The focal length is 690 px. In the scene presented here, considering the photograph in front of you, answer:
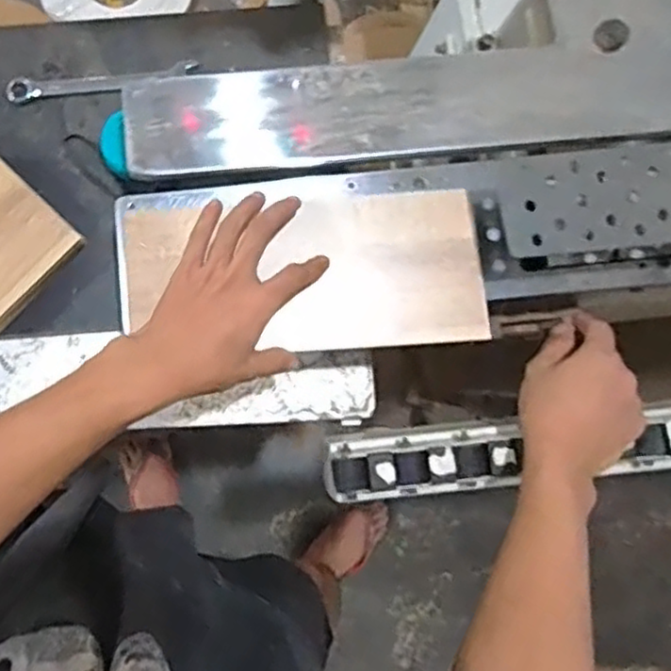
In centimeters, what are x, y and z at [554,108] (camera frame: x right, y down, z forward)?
(18.5, -19.9, 61.3)

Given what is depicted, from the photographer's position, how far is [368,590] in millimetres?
1477

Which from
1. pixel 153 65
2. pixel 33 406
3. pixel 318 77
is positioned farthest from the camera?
pixel 153 65

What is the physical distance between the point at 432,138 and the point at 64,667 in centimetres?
47.1

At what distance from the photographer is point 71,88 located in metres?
0.632

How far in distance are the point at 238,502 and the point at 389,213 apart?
0.998 m

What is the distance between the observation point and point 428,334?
598mm

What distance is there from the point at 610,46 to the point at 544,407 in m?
0.318

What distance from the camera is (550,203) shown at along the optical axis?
1.830ft

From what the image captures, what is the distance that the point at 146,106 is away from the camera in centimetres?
55.0

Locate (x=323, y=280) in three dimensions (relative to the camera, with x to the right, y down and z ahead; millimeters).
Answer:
(-13, -49, 587)

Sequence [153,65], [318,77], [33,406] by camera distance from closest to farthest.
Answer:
[33,406] → [318,77] → [153,65]

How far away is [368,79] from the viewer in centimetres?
59.3

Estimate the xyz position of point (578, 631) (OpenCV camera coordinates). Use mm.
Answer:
(145, 181, 484)

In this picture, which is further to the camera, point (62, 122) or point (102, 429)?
point (62, 122)

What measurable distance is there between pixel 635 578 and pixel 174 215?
4.664 ft

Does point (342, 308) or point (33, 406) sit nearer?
point (33, 406)

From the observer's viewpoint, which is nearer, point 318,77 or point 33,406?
point 33,406

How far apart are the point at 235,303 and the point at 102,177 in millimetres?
245

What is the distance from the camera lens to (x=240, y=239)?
52.3 centimetres

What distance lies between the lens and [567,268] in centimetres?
63.1

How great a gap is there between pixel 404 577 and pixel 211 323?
3.751 feet

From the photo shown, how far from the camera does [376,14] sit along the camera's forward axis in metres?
1.489
